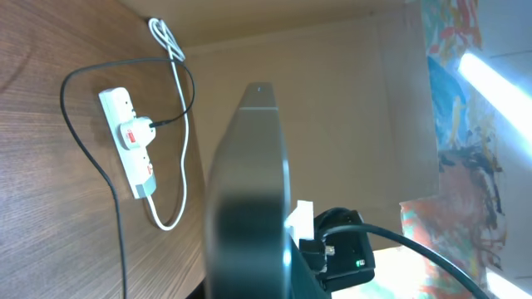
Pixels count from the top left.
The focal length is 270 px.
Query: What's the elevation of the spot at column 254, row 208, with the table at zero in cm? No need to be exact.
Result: Its height is 29 centimetres.
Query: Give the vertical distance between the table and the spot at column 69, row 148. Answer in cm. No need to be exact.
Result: Its height is 0 centimetres.
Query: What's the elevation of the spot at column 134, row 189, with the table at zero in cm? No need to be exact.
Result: It's 0 centimetres up.
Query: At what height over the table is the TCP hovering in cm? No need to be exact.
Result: I'd estimate 28 centimetres.
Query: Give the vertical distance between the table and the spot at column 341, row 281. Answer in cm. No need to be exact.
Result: Its height is 33 centimetres.
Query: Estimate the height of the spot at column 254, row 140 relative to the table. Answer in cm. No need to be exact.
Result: It's 29 centimetres up.
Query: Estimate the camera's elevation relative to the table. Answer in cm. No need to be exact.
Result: It's 30 centimetres up.
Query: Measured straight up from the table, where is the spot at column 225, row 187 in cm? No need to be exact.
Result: It's 28 centimetres up.
